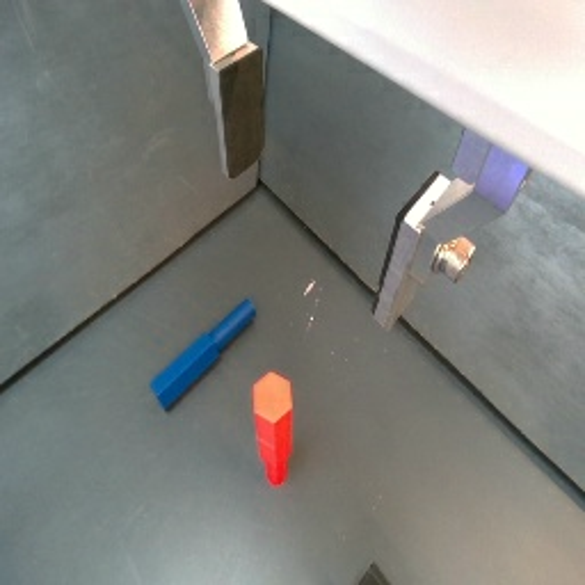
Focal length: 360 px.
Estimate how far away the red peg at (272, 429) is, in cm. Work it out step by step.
Real size ≈ 1.9 cm
Opposite edges: (257, 429), (291, 429)
Apparent size = 291 - 257 = 34 px
Distance from the camera = focal length × real size / apparent size = 360 × 1.9 / 34 = 20.1 cm
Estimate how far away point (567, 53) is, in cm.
5.7
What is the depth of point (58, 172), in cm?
30.9
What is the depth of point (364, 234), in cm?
35.0
